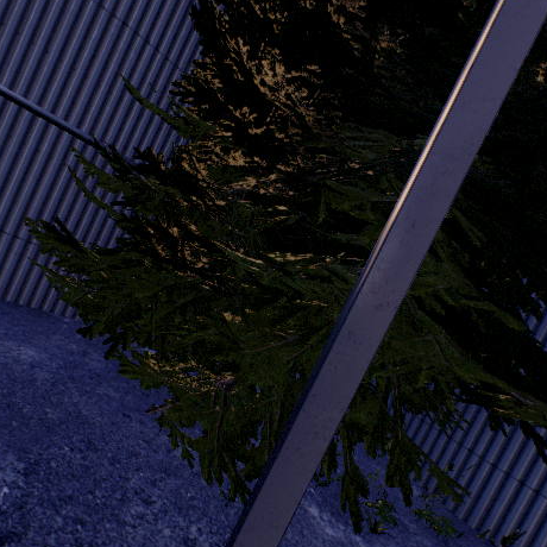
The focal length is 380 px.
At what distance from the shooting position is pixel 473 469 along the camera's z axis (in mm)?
6158

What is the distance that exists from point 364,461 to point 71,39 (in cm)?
792

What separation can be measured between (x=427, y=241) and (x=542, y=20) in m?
0.98

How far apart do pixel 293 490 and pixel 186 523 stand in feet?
5.63

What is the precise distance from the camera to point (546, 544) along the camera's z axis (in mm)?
5310

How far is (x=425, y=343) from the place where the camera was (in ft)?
13.7

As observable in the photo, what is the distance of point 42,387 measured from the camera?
11.9 ft

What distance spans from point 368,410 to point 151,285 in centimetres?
305

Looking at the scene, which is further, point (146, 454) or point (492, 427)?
point (492, 427)

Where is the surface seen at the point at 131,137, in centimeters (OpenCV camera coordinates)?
(-233, -219, 612)

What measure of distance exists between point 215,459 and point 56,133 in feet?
17.2

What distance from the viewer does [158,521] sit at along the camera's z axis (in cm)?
265

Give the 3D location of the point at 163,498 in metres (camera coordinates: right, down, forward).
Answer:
(-0.90, 1.85, 2.92)

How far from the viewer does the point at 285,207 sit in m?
5.72

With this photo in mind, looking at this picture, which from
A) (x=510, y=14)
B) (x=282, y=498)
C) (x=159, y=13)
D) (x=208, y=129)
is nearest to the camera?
(x=282, y=498)

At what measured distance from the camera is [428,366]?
3475mm

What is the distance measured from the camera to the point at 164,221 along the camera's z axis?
3.84 m

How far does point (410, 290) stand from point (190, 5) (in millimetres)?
5924

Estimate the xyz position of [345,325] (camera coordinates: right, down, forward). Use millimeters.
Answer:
(298, 228, 1650)

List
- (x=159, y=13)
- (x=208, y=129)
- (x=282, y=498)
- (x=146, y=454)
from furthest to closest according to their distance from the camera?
(x=159, y=13)
(x=208, y=129)
(x=146, y=454)
(x=282, y=498)

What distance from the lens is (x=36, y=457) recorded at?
263 cm

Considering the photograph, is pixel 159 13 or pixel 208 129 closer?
pixel 208 129

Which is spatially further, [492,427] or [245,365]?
[492,427]
